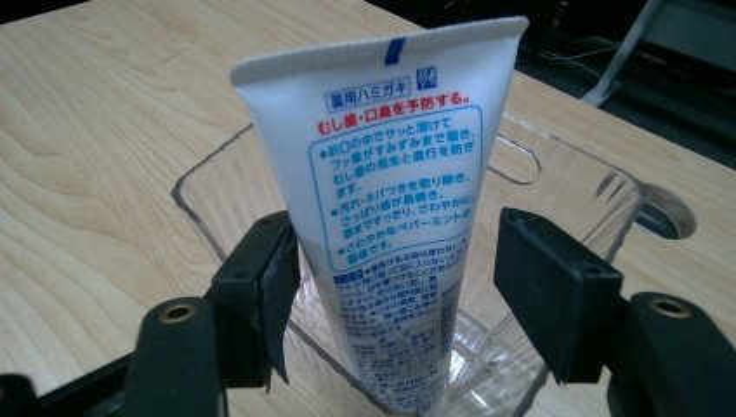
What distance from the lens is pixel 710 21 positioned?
114.6 centimetres

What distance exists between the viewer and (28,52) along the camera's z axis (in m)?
0.34

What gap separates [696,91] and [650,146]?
5.739 ft

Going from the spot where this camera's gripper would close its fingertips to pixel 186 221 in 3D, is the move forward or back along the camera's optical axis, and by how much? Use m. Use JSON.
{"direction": "forward", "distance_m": 0.121}

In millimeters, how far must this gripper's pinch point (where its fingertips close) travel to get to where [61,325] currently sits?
189

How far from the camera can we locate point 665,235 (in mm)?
251

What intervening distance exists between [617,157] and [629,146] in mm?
20

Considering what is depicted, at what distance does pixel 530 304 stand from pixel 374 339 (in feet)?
0.12

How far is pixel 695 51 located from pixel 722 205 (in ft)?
4.42

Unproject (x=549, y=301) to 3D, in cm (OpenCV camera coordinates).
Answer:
(3.7, 1.9, 7.6)

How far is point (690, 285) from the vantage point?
224 millimetres

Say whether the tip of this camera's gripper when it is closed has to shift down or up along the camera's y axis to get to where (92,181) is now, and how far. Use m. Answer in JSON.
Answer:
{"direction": "up", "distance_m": 0.027}

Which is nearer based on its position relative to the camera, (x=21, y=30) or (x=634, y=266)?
(x=634, y=266)

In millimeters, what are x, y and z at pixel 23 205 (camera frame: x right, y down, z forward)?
(-215, -2, 235)

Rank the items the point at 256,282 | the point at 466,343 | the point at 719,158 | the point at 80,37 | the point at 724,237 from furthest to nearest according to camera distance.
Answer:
the point at 719,158, the point at 80,37, the point at 724,237, the point at 466,343, the point at 256,282

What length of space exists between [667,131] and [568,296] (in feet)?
5.67

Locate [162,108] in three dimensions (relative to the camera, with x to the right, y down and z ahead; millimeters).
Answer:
(-164, -81, 301)

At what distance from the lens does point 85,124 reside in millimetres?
284

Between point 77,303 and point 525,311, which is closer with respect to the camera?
point 525,311

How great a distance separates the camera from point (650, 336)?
2.23 inches

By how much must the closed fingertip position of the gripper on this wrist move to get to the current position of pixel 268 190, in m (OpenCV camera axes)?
(-0.047, -0.016, 0.035)

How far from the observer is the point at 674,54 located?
1577 millimetres

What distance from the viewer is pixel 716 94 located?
1546mm

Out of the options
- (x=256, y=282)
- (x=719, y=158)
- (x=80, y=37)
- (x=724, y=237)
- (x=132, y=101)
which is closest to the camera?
(x=256, y=282)

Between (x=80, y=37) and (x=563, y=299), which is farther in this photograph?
(x=80, y=37)

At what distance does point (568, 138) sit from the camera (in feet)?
1.00
